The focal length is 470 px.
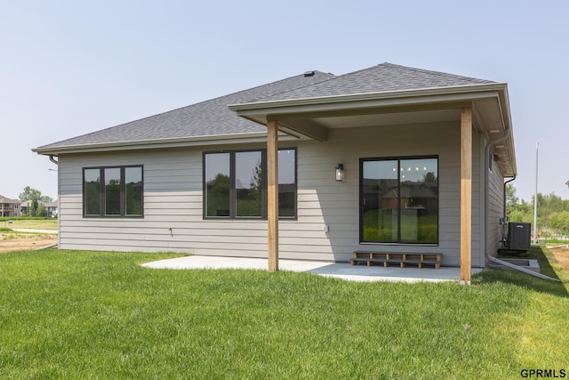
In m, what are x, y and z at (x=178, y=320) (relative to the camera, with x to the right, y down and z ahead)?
(-1.04, 1.28, 4.59)

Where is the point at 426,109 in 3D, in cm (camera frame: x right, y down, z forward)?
(198, -112, 655)

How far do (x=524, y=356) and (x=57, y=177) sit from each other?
452 inches

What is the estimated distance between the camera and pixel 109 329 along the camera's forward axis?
435 centimetres

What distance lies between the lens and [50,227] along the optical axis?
37.3 meters

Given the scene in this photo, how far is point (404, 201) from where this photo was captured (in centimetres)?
859

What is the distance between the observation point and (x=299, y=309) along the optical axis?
5.00m

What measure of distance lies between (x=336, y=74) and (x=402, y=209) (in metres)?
5.62

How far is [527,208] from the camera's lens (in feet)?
147

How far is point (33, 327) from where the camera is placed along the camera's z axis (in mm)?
4461

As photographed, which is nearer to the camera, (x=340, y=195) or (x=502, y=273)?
(x=502, y=273)

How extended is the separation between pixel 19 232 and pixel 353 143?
26212 mm

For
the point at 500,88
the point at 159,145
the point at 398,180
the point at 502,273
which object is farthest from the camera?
the point at 159,145

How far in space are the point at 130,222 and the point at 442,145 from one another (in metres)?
7.18

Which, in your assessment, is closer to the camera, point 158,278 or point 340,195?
point 158,278

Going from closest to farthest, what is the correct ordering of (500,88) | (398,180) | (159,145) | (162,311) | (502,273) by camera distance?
1. (162,311)
2. (500,88)
3. (502,273)
4. (398,180)
5. (159,145)

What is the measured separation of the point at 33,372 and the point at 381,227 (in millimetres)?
6549

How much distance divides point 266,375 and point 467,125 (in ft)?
14.7

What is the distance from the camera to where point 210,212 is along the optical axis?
1020 centimetres

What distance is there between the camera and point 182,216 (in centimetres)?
1048

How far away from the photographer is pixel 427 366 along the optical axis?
3.41 m

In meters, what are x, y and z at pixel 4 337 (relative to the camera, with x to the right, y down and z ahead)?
(-2.48, 1.30, 4.14)

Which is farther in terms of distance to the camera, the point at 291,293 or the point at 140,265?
the point at 140,265
